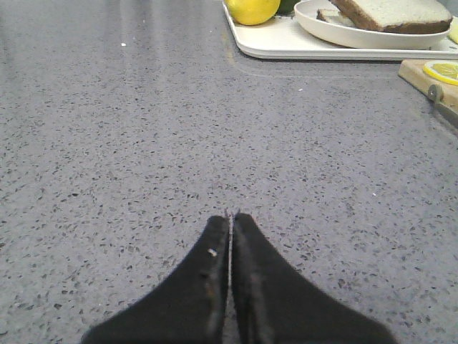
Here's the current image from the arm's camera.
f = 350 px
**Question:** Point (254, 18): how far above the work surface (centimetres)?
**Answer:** 1.6cm

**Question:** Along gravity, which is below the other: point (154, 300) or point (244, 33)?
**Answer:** point (244, 33)

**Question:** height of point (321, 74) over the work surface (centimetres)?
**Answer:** 0.0cm

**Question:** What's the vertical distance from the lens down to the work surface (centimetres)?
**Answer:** 13.2cm

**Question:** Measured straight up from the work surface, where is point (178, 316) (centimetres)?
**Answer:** 7.2cm

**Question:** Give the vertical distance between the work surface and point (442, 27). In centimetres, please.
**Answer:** 3.2cm

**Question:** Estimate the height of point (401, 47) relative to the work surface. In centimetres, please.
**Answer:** 1.7cm

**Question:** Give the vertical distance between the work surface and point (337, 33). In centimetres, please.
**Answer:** 2.4cm

